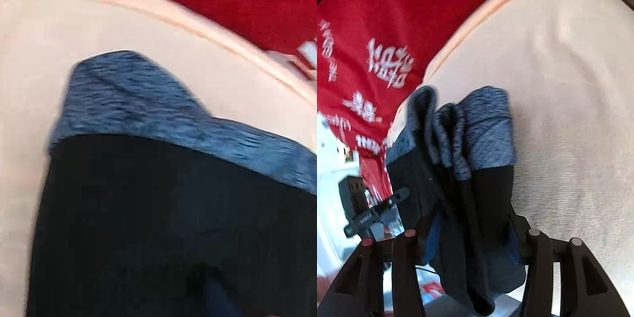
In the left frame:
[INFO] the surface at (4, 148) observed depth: 14.0 cm
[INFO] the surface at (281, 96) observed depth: 33.4 cm
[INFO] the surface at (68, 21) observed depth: 18.4 cm
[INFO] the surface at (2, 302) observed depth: 11.5 cm
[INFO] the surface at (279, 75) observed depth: 33.2 cm
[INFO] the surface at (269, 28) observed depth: 26.9 cm
